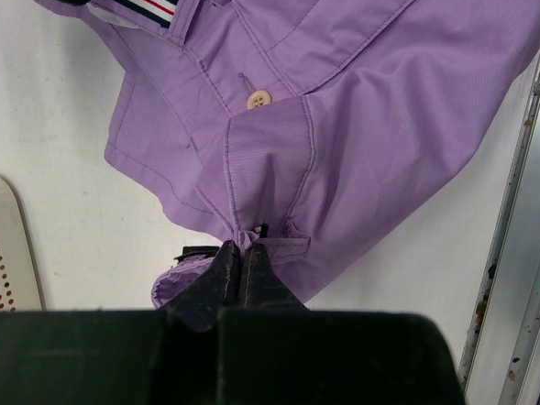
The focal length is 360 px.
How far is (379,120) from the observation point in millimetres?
174

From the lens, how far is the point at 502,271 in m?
0.212

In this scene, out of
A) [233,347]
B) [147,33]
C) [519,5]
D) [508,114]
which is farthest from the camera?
[147,33]

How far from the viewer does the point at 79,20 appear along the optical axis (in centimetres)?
30.2

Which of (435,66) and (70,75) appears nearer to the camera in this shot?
(435,66)

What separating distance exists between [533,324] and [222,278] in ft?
0.687

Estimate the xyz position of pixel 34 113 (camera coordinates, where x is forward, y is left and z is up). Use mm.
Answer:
(354, 237, 90)

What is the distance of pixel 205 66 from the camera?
224mm

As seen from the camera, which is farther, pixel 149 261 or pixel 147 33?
pixel 149 261

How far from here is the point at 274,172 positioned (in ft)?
0.529

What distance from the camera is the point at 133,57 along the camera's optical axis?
0.879 feet

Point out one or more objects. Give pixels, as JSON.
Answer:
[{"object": "cream button", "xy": [258, 99]}]

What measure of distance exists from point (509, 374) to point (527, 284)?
0.066 meters

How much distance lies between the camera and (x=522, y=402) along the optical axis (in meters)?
0.229

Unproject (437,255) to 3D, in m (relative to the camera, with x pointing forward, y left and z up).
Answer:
(0.224, -0.104, -0.033)

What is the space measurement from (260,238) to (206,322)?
3.07 inches

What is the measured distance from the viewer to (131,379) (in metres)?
0.032

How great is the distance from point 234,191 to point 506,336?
0.193 metres
